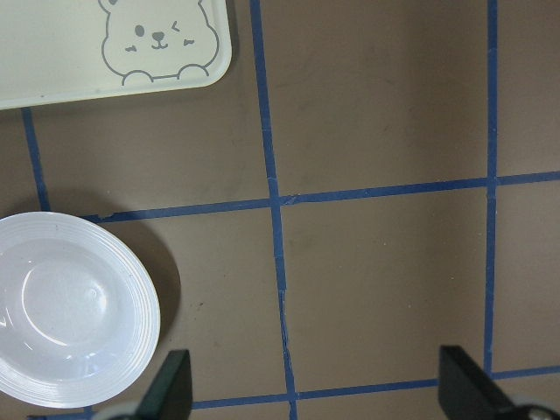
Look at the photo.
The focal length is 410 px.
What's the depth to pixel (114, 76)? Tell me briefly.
In this image, the depth of pixel (114, 76) is roughly 41.0cm.
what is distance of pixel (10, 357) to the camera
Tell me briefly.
The range from the camera to pixel (10, 357) is 44.7cm.
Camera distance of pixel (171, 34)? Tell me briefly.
Pixel (171, 34) lies at roughly 40.3cm from the camera.
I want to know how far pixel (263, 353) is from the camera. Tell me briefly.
Relative to the camera, pixel (263, 353) sits at a depth of 48.0cm.
